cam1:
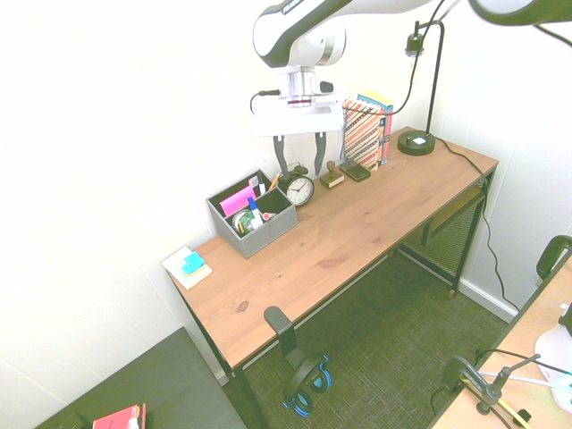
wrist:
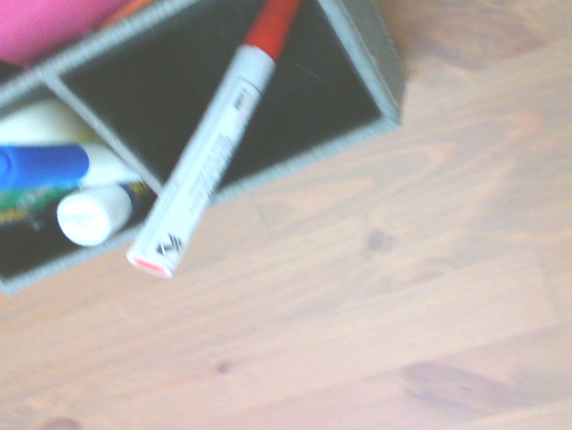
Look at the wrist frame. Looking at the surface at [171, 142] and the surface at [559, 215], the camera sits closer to the surface at [171, 142].
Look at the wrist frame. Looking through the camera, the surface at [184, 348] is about 38 centimeters away.
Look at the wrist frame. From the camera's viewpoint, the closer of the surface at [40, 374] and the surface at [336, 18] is the surface at [336, 18].
